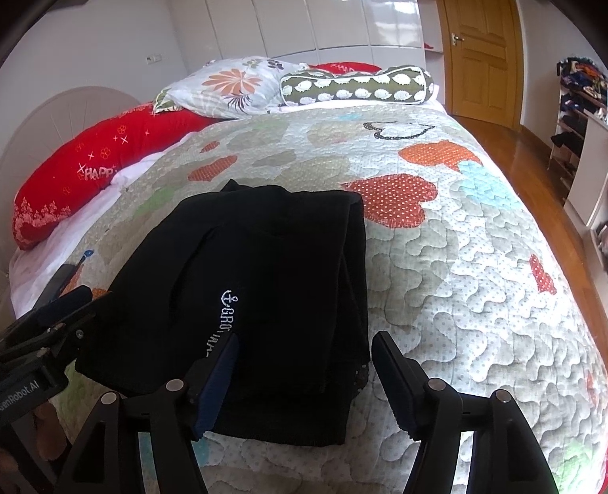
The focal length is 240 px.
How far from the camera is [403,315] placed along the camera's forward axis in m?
0.138

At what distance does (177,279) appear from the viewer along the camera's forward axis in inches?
5.58

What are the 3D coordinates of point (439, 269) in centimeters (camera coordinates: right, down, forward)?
(9.8, 1.4, 15.8)

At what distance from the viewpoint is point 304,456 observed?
0.291ft

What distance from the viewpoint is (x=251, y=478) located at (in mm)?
81

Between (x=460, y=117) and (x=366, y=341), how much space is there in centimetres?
288.1

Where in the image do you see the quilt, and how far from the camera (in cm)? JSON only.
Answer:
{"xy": [459, 250], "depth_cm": 16.6}

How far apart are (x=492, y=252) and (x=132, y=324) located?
0.272 m

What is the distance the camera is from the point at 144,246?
0.178 metres

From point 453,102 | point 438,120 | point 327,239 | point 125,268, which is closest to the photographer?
point 327,239

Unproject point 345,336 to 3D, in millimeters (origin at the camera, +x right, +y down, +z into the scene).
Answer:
(21, 44, 115)

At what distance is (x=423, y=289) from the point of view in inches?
5.87

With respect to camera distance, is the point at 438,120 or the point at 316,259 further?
the point at 438,120

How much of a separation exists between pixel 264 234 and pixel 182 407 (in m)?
0.112

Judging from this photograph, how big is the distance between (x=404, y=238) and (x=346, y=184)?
9.7 centimetres

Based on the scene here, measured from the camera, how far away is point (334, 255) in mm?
134

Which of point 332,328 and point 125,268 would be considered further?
point 125,268

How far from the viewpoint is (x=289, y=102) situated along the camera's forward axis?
1.988 feet
